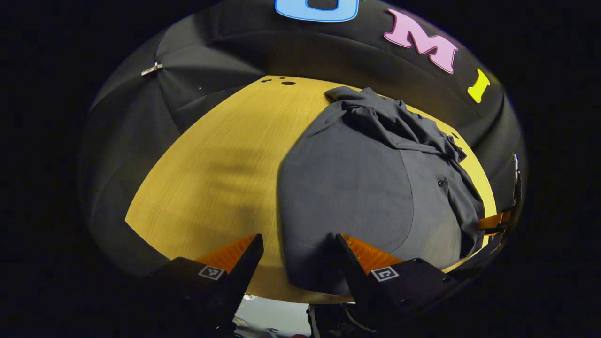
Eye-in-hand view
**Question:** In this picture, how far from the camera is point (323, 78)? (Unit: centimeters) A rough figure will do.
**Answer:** 53 centimeters.

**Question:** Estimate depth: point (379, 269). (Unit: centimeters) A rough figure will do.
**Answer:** 7 centimeters.

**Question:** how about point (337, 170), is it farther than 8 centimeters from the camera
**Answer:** Yes.

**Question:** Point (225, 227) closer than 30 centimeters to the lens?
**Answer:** Yes.

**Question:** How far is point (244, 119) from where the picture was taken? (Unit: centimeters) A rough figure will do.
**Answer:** 29 centimeters.

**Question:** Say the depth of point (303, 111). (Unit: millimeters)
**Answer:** 323 millimeters.

